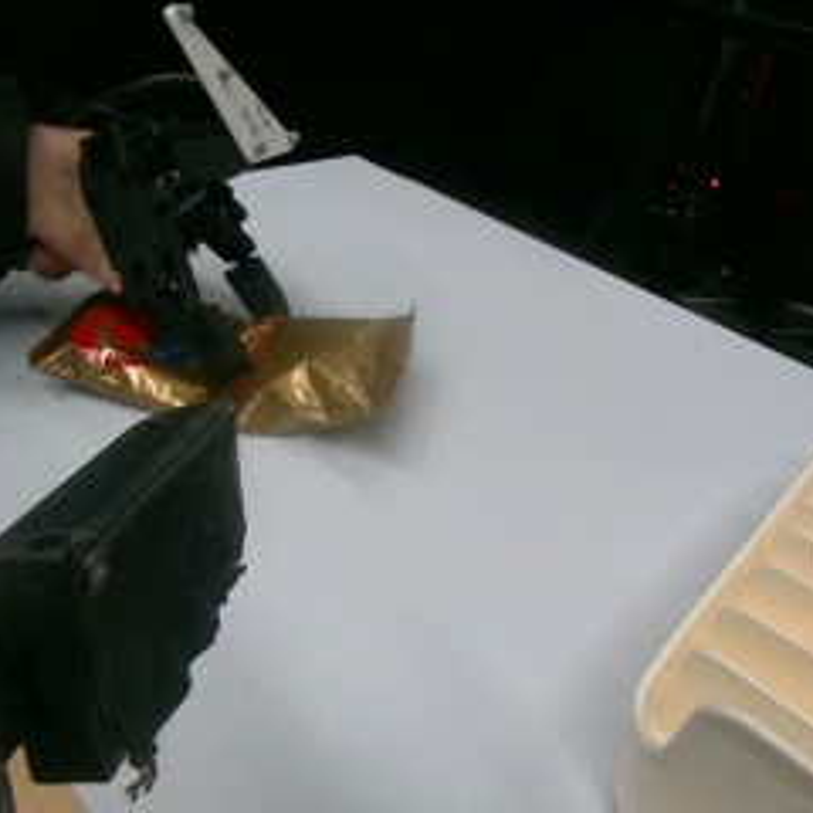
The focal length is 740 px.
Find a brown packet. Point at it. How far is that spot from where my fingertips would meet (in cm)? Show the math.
Where the fingertips would meet: pixel (521, 448), depth ≈ 11.2 cm
Brown packet: pixel (316, 387), depth ≈ 36.3 cm
Forward = object depth − fingertip depth = 36.3 − 11.2 = 25.1 cm
Right of the fingertips ≈ -8.1 cm
Down from the fingertips ≈ -1.5 cm
Distance = √(forward² + right² + down²) = √(25.1² + (-8.1)² + (-1.5)²) = 26.4 cm
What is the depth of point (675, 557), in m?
0.344
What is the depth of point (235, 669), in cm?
26.0
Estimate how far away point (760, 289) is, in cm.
213.2
